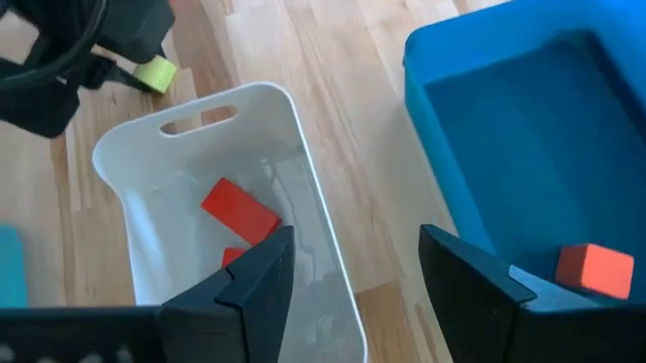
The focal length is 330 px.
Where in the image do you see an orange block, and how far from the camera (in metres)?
(596, 271), 0.218 metres

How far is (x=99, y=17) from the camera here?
186mm

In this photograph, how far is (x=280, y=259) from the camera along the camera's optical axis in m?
0.085

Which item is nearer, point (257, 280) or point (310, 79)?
point (257, 280)

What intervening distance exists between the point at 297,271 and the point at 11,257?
23.2 cm

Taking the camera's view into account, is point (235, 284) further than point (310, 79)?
No

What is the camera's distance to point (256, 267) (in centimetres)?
7.5

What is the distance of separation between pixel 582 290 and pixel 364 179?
0.174m

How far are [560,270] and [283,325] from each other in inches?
9.55

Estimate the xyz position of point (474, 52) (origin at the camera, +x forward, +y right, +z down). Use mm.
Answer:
(279, 126, -112)

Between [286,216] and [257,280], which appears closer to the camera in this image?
[257,280]

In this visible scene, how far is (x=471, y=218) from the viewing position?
0.713ft

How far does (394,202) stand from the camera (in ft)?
0.891

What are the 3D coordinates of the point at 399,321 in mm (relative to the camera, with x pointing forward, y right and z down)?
(249, 54, 105)

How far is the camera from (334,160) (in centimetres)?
28.3

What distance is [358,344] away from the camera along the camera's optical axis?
0.587 feet

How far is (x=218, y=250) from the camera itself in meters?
0.269

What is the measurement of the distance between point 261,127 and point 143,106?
5.23 inches
